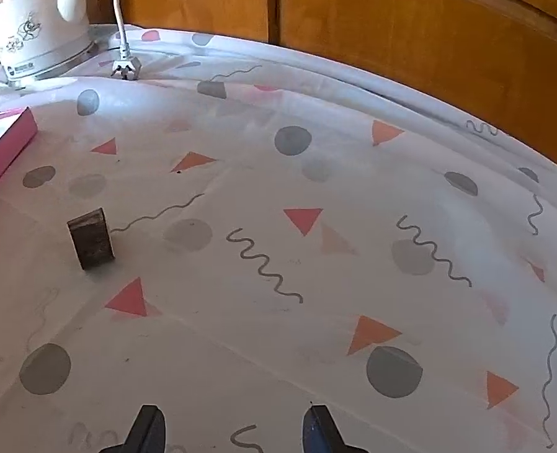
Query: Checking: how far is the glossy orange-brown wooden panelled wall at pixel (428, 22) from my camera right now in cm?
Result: 32.8
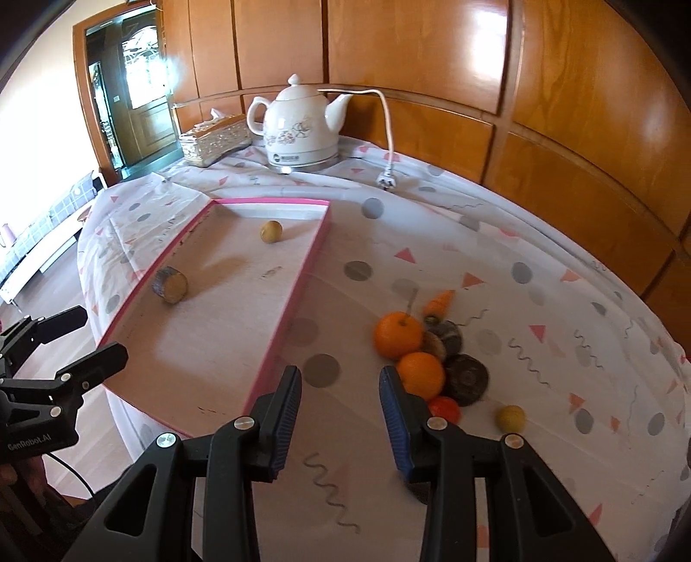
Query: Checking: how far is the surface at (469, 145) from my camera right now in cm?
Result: 36.1
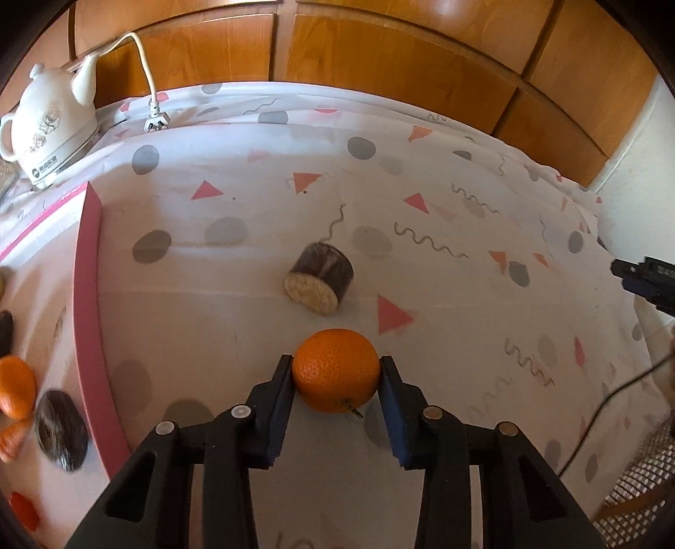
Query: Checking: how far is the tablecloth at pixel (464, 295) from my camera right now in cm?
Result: 17.8
